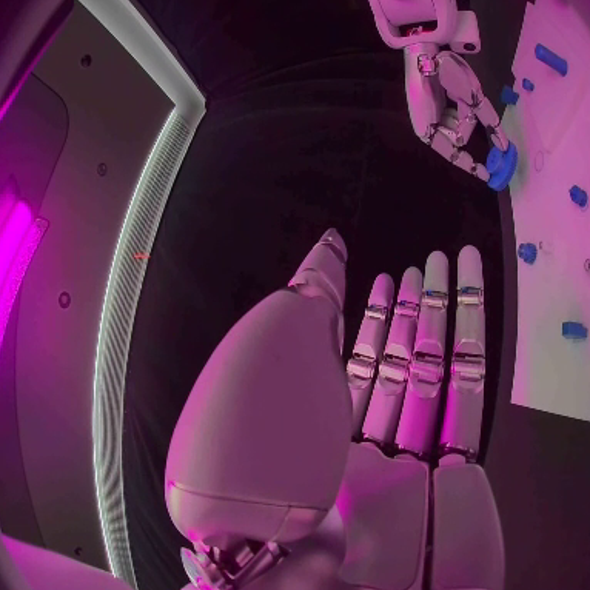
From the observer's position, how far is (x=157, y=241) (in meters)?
1.154

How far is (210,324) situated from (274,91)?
1.097 m

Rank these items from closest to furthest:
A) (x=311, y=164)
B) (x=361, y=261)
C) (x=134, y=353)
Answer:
(x=361, y=261), (x=311, y=164), (x=134, y=353)

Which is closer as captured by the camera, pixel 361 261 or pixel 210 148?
pixel 361 261

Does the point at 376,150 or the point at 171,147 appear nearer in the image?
the point at 376,150

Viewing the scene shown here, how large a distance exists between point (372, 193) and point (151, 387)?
3.908 ft

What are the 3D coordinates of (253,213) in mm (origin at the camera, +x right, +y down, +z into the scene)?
(-171, -265, 834)

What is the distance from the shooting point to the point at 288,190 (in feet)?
2.576

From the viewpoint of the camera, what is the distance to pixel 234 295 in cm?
77.7

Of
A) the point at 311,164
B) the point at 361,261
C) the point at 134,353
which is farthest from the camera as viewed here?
the point at 134,353

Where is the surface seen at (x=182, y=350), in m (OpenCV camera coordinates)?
(-0.494, 0.184, 0.842)

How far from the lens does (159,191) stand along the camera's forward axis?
3.956ft

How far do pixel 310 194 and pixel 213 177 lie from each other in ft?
2.021

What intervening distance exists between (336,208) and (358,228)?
0.100 meters

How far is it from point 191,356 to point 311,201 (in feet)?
2.229

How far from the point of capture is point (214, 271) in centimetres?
85.2

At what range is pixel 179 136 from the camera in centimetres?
127.7

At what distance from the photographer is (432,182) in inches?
21.93

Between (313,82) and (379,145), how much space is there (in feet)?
1.907

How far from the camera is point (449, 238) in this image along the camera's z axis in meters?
0.503

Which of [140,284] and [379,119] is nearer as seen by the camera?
[379,119]

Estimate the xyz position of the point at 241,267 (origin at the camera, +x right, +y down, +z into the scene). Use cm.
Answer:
(-20.5, -8.6, 79.4)

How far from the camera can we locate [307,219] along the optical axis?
2.348 feet
